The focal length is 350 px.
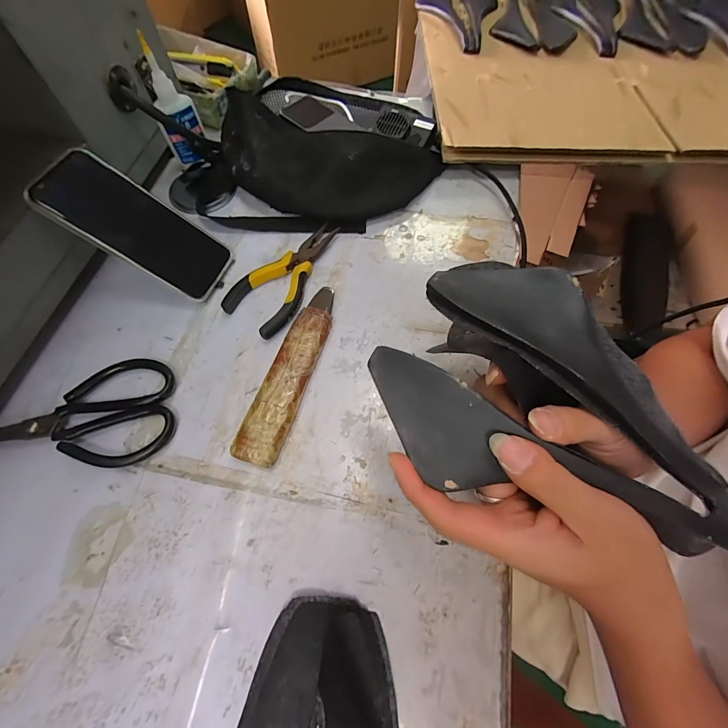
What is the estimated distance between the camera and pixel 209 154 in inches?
17.24

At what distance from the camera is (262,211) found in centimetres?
43.1

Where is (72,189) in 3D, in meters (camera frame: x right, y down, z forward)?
(-0.265, -0.158, 0.314)

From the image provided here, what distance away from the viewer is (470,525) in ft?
0.62

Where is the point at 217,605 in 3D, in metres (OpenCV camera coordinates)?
(-0.110, 0.182, 0.260)

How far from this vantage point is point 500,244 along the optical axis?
41.4cm

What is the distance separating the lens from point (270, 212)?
0.43 meters

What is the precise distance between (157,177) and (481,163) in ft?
1.37

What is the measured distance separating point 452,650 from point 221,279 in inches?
15.80

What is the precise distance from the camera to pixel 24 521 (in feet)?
0.94

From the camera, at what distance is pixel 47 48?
295 millimetres

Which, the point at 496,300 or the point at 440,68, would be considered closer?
the point at 496,300

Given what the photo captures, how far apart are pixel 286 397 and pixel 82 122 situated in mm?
335

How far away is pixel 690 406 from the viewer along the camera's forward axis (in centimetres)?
35.6

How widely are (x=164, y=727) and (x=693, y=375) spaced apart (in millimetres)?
541

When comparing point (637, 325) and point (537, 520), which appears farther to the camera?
point (637, 325)

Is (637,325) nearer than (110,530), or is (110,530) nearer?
(110,530)

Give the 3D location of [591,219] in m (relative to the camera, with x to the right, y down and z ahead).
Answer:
(0.694, -0.440, 1.054)

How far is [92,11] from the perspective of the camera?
12.93 inches

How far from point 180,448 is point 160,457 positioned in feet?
0.06

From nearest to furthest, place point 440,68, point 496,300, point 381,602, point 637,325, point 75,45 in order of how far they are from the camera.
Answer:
point 496,300, point 381,602, point 75,45, point 440,68, point 637,325

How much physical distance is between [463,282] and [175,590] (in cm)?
31.5

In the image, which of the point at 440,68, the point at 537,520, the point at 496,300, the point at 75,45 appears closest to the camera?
the point at 537,520
